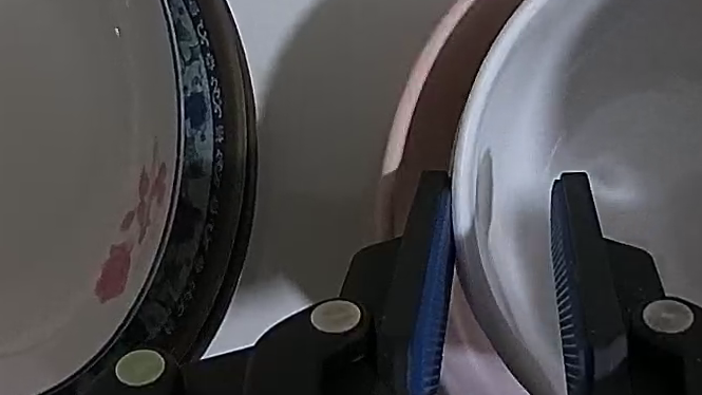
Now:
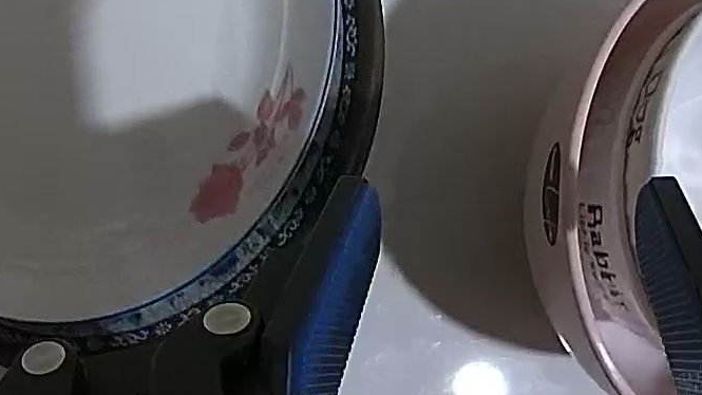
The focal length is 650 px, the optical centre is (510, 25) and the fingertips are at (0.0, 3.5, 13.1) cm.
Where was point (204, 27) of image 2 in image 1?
[90, 113]
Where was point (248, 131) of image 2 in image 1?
[133, 210]
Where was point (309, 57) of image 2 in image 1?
[166, 131]
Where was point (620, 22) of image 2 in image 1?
[445, 25]
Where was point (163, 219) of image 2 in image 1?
[77, 301]
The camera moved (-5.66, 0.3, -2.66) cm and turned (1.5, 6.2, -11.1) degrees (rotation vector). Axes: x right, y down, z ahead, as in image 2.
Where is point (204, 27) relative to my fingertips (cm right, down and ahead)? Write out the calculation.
Match in image 1: (90, 113)
Lens distortion: too large to triangulate
Depth ≈ 18.0 cm
Right of the camera ≈ -9.2 cm
Down from the camera ≈ 0.1 cm
Offset = (right, down, depth) − fingertips = (-9.2, 0.1, 18.0) − (0.0, 3.5, 13.1) = (-9.2, -3.4, 4.9) cm
Is that point where the fingertips would close? no
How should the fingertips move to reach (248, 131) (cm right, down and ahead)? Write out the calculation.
Match in image 1: (133, 210)
Lens distortion: too large to triangulate
Depth ≈ 16.7 cm
Right of the camera ≈ -7.2 cm
Down from the camera ≈ 2.9 cm
Offset = (right, down, depth) − fingertips = (-7.2, 2.9, 16.7) − (0.0, 3.5, 13.1) = (-7.2, -0.6, 3.6) cm
Is that point where the fingertips would close? no
